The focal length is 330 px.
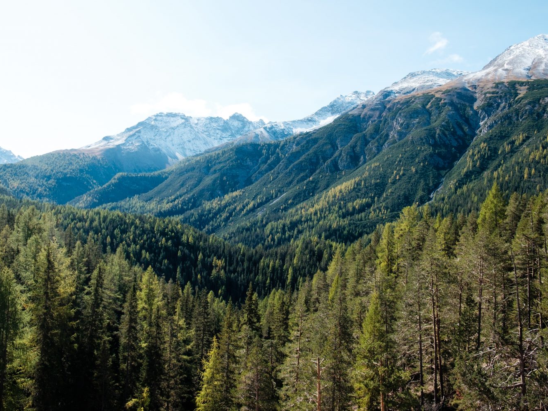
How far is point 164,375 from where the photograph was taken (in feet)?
146

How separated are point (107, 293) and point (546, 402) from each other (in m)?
51.0

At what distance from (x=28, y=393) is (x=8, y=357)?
8449 millimetres

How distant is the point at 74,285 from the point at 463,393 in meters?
45.0

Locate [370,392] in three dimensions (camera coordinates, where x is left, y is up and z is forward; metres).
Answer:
(-8.26, -16.05, 28.61)

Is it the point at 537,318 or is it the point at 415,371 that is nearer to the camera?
the point at 537,318

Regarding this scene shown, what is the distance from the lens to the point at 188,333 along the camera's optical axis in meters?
59.8

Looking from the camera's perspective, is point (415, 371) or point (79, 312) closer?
point (415, 371)

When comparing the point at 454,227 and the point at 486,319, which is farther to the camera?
the point at 454,227

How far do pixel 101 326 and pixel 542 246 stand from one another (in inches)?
2103

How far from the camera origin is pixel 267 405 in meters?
36.9

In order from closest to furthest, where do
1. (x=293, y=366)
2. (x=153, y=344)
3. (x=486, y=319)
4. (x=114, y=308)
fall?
(x=486, y=319) → (x=293, y=366) → (x=153, y=344) → (x=114, y=308)

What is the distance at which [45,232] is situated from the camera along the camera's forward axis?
70602 mm

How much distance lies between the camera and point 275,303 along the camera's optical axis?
2904 inches

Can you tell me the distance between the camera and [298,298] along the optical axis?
6817 cm

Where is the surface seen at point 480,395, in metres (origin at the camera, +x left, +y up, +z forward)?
(-14.37, -13.23, 23.40)

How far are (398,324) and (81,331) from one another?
39730mm

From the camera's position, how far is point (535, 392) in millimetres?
22412

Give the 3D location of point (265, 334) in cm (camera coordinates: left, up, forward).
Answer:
(157, -2296, 5907)

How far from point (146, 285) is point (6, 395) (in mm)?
24158

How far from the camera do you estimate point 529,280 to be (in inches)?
1193

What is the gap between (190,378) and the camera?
5543cm

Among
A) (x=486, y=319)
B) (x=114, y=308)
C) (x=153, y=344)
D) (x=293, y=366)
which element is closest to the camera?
(x=486, y=319)
